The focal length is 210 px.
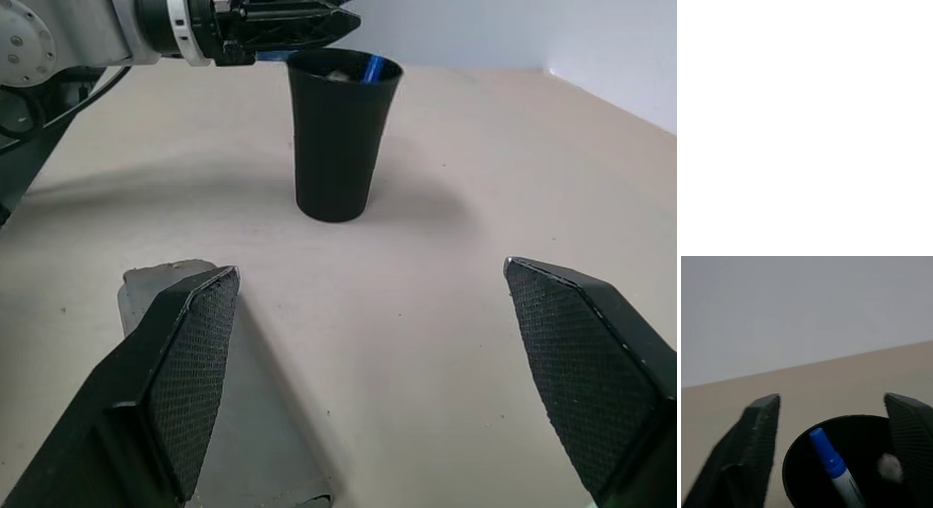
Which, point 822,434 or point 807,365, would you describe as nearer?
point 822,434

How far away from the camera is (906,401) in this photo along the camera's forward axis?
0.08 meters

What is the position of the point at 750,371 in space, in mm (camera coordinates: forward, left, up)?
(590, 158, 28)

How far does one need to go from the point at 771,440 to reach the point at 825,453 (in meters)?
0.07

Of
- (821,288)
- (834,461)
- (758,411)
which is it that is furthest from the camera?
(821,288)

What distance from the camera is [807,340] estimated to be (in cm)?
56.4

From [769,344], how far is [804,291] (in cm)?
16.2

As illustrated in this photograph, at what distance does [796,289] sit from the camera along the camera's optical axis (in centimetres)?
50.7

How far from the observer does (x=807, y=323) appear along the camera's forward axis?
544 millimetres

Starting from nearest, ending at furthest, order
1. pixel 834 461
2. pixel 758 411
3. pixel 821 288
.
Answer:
pixel 758 411 → pixel 834 461 → pixel 821 288

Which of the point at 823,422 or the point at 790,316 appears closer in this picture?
the point at 823,422

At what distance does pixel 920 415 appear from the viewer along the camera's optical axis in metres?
0.07

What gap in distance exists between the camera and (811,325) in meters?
0.55

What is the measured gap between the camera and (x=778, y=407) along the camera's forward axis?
102 millimetres

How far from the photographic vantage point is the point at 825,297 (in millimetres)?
519

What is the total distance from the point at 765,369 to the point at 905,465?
53.8 centimetres

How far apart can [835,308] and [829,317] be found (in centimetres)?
2.6

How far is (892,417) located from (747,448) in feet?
0.21

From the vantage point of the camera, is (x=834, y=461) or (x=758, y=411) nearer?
(x=758, y=411)

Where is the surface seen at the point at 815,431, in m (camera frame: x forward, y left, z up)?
(0.150, -0.006, -0.036)

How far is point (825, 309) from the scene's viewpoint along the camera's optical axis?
0.53 metres

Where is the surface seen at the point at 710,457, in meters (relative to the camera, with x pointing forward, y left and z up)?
(0.064, 0.030, -0.023)
